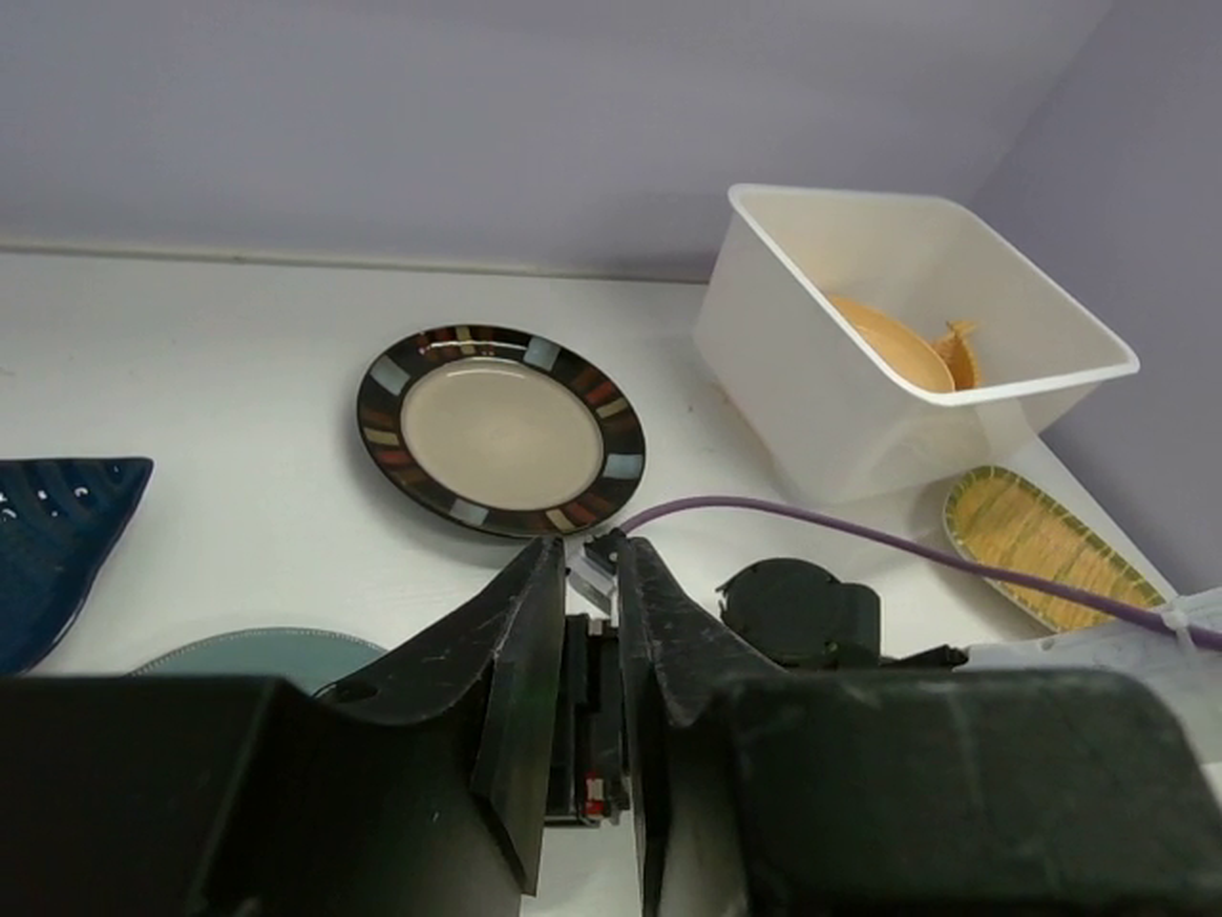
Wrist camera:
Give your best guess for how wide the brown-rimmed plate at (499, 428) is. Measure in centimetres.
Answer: 21.8 cm
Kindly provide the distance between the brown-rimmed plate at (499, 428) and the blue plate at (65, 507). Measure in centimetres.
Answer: 27.9 cm
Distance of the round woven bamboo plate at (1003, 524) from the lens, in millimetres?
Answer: 705 mm
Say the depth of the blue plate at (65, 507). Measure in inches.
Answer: 16.0 in
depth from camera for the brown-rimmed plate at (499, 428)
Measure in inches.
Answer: 22.8 in
